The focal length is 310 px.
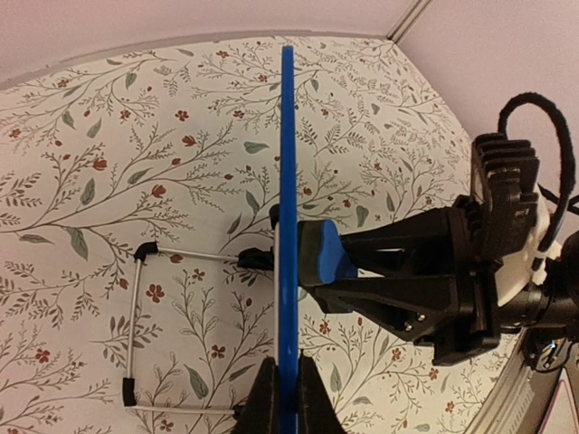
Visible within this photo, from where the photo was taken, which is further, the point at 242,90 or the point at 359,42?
the point at 359,42

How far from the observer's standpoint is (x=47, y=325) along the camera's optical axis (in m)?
0.206

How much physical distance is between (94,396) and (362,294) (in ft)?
0.790

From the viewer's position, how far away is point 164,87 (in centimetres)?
35.8

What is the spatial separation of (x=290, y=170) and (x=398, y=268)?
5.08 inches

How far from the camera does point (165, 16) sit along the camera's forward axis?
14.43 inches

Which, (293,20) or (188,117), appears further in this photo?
(293,20)

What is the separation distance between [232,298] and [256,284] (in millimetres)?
29

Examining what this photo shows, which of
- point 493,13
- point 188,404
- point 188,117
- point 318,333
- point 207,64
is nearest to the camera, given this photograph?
point 188,404

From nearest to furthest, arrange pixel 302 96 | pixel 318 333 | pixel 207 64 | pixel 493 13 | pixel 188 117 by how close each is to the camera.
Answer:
1. pixel 318 333
2. pixel 188 117
3. pixel 207 64
4. pixel 302 96
5. pixel 493 13

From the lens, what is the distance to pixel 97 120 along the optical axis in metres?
0.303

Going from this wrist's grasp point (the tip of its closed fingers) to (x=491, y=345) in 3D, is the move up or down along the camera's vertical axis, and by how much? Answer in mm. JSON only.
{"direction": "down", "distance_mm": 18}

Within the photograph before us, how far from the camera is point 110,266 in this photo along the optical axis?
0.253m

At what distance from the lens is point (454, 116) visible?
25.07 inches

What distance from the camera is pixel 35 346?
194 mm

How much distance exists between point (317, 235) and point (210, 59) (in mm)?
366

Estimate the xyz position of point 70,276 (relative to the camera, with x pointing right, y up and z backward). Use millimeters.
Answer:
(-200, -58, -233)

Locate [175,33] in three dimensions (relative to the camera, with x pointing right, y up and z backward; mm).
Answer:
(-175, 280, -405)

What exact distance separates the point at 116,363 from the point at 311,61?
0.521m

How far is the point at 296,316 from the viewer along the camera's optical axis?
85mm

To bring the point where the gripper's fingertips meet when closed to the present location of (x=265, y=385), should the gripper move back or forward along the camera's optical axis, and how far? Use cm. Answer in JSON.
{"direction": "back", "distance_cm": 2.0}

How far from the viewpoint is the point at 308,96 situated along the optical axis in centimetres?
45.1

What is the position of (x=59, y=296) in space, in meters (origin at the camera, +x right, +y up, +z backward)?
(-0.207, -0.076, -0.222)

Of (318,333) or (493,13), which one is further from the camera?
(493,13)

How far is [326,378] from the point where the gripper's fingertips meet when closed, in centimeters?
22.9

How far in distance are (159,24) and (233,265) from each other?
1.210ft

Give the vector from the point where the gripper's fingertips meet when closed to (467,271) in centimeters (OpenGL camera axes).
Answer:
(9.9, 1.9, -5.5)
